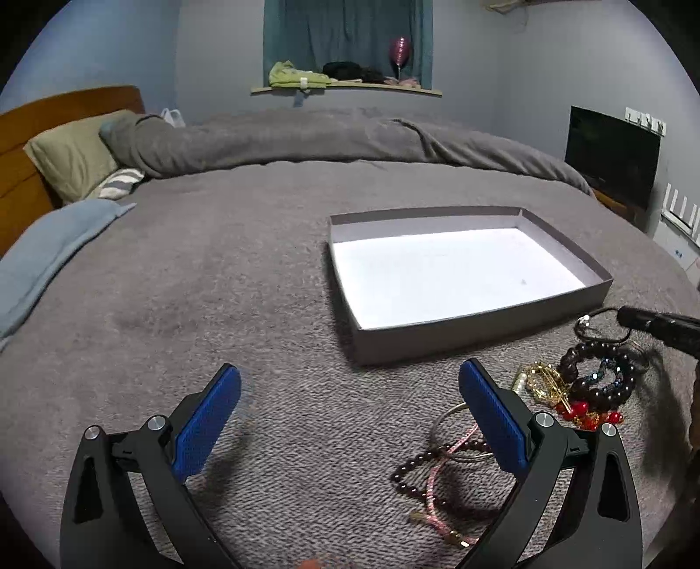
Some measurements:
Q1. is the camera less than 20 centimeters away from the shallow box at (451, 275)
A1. no

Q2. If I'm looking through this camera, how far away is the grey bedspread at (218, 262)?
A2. 28.7 centimeters

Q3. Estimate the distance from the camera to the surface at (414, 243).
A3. 31.3 centimeters

